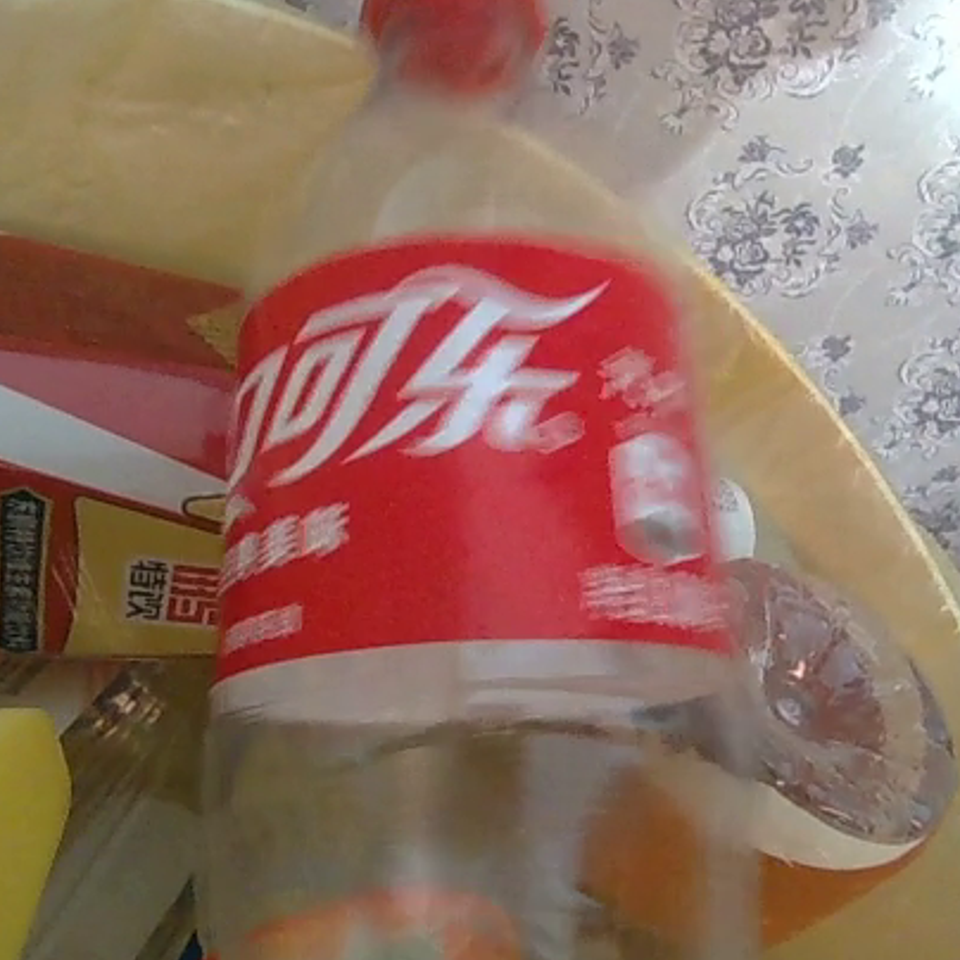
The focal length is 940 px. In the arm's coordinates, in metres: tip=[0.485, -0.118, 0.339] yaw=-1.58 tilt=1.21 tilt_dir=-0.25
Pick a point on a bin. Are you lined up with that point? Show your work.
Bin: pixel (17, 103)
Spot straight below the gripper: (516, 763)
Gap right in the image ≈ -0.076 m
Gap up in the image ≈ 0.115 m
Image right, in the arm's axes = (cos(yaw), sin(yaw)) = (cos(-1.58), sin(-1.58)) = (-0.009, -1.000)
Image up, in the arm's axes = (-sin(yaw), cos(yaw)) = (1.000, -0.009)
Move = gap right × image right + gap up × image up = -0.076 × (-0.009, -1.000) + 0.115 × (1.000, -0.009) = (0.116, 0.075) m
New position = tip + move = (0.485, -0.118) + (0.116, 0.075) = (0.601, -0.043) m
Length of the move = √(0.116² + 0.075²) = 0.138 m
Lined up (within 0.02 m)? 0.138 ≥ 0.02, so no
